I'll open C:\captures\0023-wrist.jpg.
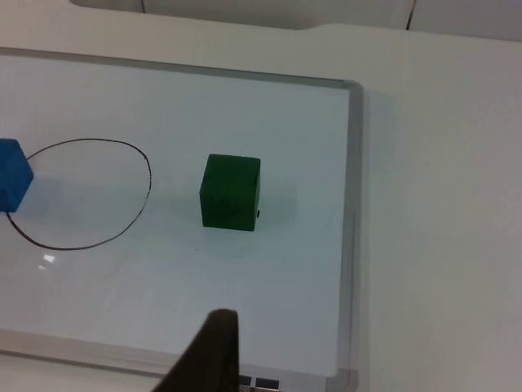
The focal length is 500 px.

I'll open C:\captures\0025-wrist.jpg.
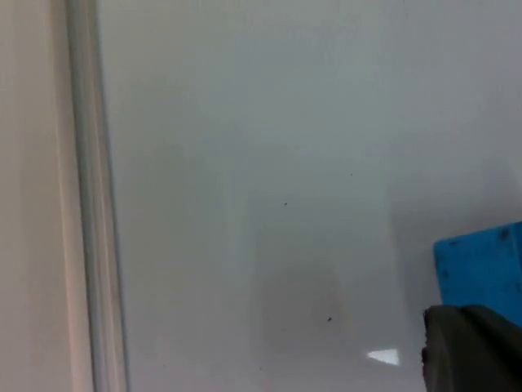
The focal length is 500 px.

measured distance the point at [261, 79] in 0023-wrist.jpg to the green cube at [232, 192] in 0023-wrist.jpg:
23.9 cm.
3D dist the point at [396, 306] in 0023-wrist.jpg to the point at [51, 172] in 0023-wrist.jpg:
36.3 cm.
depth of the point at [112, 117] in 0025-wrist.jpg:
19.3 cm.
